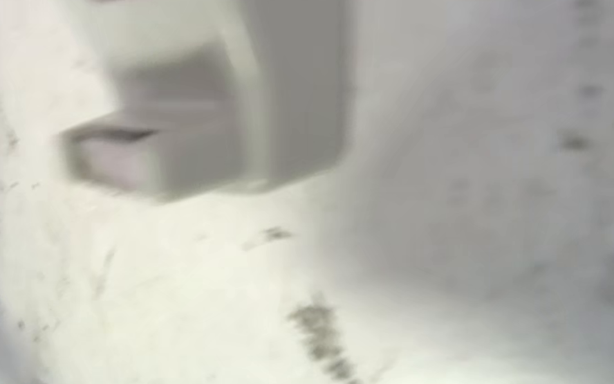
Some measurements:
Comparing the grey tape dispenser at (x=228, y=31) with point (x=211, y=311), the object at greater depth is point (x=211, y=311).
Point (x=259, y=46) sits 3 inches from the camera.
In this image, point (x=367, y=162) is behind point (x=599, y=70) by roughly 1 inch.
The distance separating point (x=599, y=70) and the grey tape dispenser at (x=228, y=31) is roughly 2 inches.
Point (x=304, y=158) appears at a camera distance of 4 inches.
Point (x=378, y=277) is at a depth of 4 inches.
